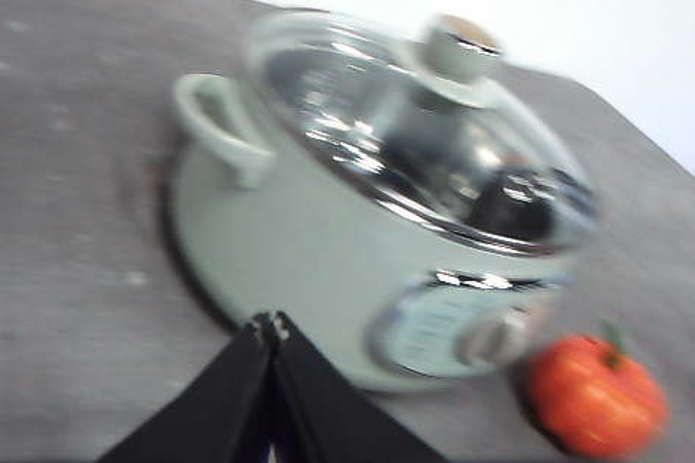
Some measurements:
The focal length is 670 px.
[request] Side offset from my fingertips to the knob at (x=497, y=339)?
(A) 11.6 cm left
(B) 11.6 cm right
[reply] B
[request] Side offset from my fingertips to the orange pumpkin?
(A) 20.1 cm left
(B) 20.1 cm right
[reply] B
[request] From the tips of the fingers, how far forward along the approach axis is the orange pumpkin?
(A) 51.1 cm
(B) 23.4 cm
[reply] B
[request] vertical offset, wrist-cam image, gripper line to the knob at (x=497, y=339)
(A) 11.5 cm down
(B) 11.5 cm up
[reply] A
[request] Please report the up or down distance, in the wrist camera image, between the gripper's pointing line and the orange pumpkin.
(A) 19.0 cm up
(B) 19.0 cm down
[reply] B
[request] What's the approach distance from the fingertips to the knob at (x=497, y=339)?
(A) 18.1 cm
(B) 168.3 cm
(C) 38.1 cm
(D) 80.1 cm
[reply] A
